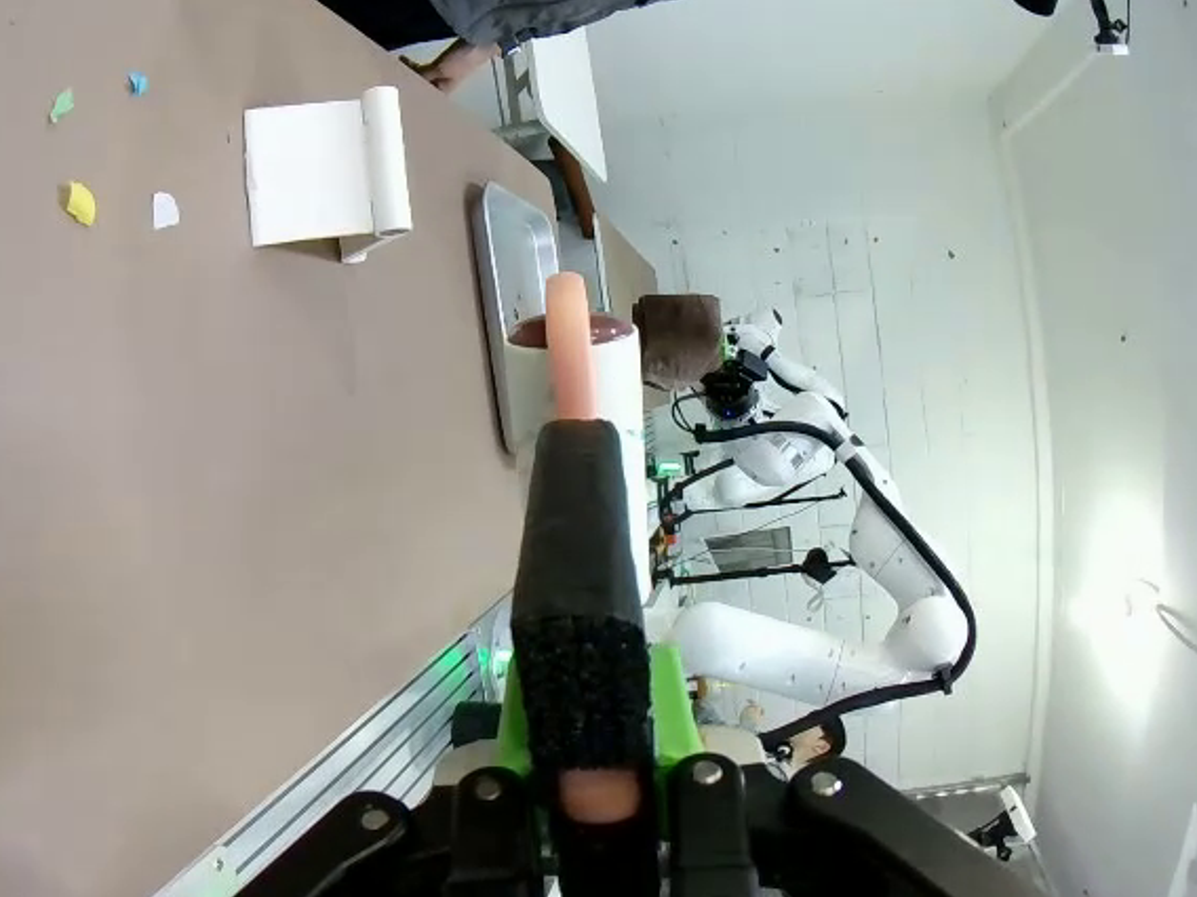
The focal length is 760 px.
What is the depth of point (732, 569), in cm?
309.6
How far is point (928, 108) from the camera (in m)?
3.459
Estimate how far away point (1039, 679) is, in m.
3.869
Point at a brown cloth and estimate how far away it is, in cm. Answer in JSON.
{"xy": [679, 325], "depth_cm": 99.8}
